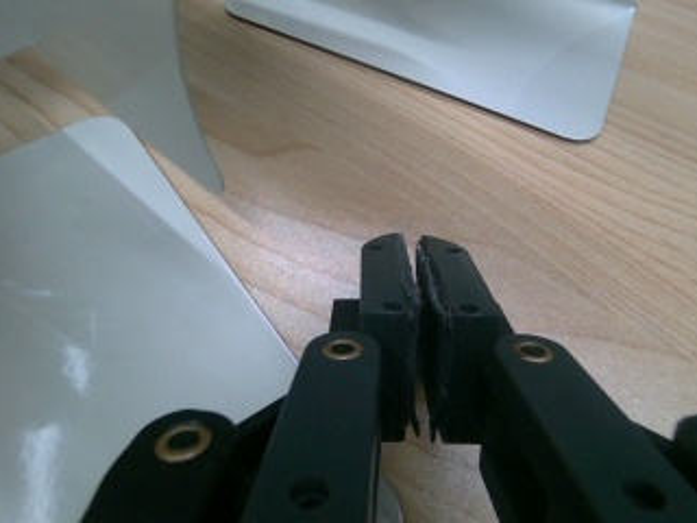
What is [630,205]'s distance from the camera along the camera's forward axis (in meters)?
0.130

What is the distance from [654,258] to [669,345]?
0.98 inches

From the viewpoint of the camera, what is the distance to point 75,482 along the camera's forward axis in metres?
0.093

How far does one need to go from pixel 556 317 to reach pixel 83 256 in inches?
4.58

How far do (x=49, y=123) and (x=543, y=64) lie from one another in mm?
157

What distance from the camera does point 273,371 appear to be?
0.105m

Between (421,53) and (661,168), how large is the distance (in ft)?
0.277

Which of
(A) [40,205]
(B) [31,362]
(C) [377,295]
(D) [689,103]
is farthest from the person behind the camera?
(D) [689,103]

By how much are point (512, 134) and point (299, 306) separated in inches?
3.35

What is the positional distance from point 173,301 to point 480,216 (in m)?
0.081

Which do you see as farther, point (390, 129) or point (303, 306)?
point (390, 129)

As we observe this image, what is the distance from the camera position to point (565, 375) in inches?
2.41

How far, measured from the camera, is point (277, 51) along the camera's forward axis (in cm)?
16.0

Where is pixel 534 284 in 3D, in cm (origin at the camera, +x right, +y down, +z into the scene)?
(4.7, 0.6, 11.7)

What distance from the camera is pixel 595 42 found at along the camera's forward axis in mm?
166

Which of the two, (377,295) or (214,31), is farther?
(214,31)

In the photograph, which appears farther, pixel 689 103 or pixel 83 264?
pixel 689 103

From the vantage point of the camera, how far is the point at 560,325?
4.38 inches

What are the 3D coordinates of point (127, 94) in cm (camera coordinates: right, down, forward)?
(-6.7, -5.1, 14.7)

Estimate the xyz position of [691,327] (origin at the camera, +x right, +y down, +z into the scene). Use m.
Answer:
(0.085, 0.016, 0.112)

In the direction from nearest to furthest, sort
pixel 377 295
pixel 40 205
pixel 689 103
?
pixel 377 295
pixel 40 205
pixel 689 103

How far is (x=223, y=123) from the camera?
14.2cm

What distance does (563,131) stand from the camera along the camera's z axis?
143mm
